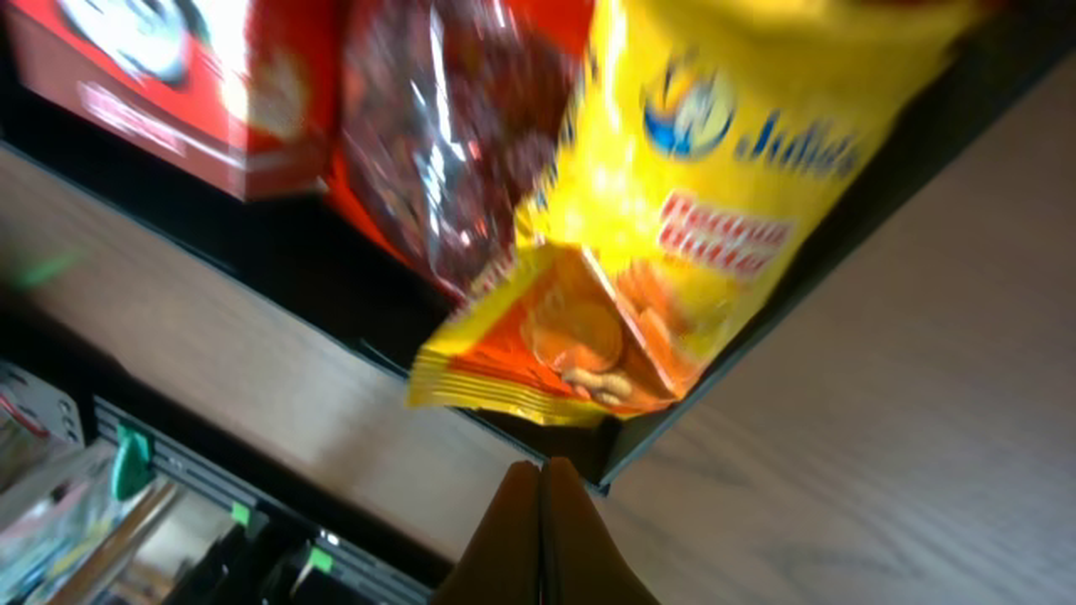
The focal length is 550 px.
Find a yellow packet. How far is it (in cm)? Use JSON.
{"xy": [745, 93], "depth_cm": 7.7}
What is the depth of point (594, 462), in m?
0.15
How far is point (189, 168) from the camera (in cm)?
13.9
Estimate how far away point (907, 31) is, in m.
0.08
